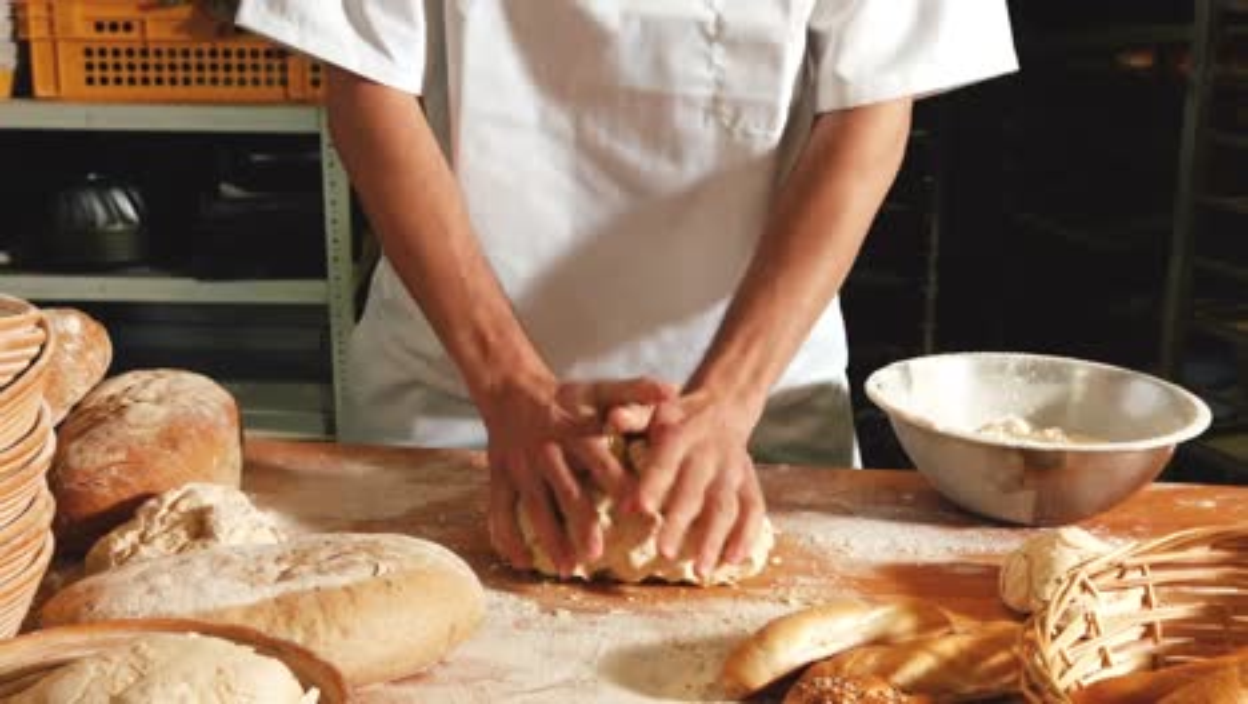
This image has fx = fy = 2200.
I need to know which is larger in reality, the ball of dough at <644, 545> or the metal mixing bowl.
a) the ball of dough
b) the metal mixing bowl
b) the metal mixing bowl

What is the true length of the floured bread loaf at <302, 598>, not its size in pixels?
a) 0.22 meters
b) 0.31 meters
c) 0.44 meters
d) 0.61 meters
b) 0.31 meters

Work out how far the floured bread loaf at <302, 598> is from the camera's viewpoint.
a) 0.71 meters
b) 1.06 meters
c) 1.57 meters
c) 1.57 meters

